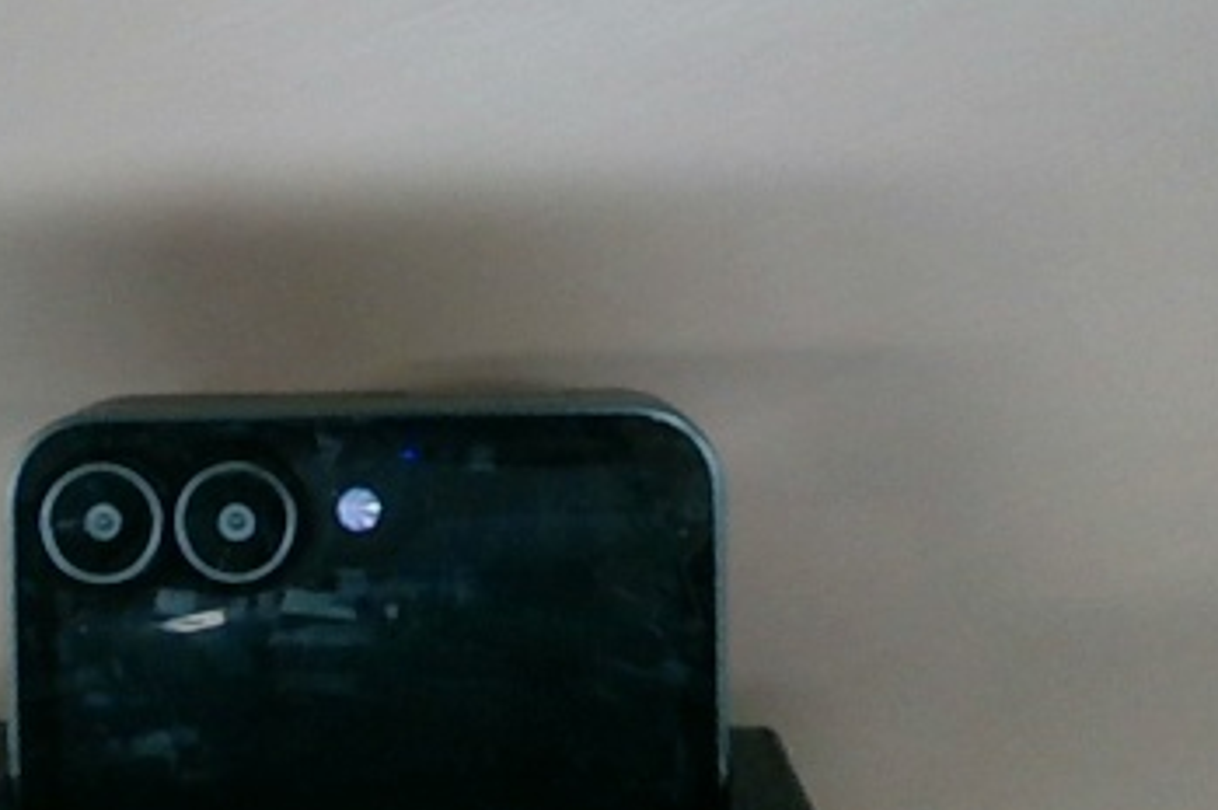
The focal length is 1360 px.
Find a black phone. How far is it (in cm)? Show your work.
Location: (371, 686)
Edges: (14, 744), (722, 739)
Span in pixels = √((722 - 14)² + (744 - 739)²) = 708 px
Physical span ≈ 6.9 cm
Depth = focal length × physical span / span in pixels = 1360 × 6.9 / 708 = 13.3 cm
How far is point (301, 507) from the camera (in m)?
0.130
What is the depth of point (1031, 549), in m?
0.185
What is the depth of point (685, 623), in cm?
13.1
